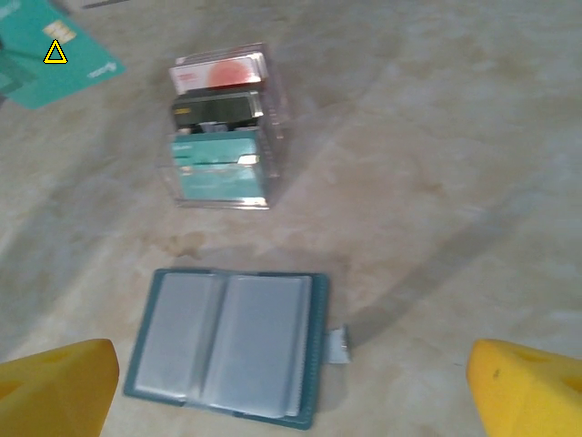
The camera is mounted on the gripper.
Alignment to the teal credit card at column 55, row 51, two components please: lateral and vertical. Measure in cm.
Move 10.9 centimetres left and 7.2 centimetres up to align with the teal credit card at column 55, row 51.

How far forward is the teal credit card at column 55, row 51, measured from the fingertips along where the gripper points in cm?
11.2 centimetres along the approach axis.

